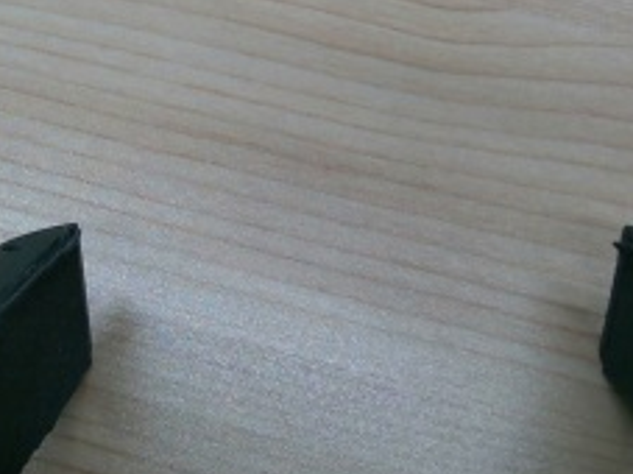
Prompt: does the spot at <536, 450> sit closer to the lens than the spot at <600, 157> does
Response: yes

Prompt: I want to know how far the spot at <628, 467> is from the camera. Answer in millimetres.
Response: 98

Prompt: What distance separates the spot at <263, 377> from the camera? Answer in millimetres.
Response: 102

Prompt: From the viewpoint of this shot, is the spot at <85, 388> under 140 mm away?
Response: yes

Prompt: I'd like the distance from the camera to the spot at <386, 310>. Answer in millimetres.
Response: 107

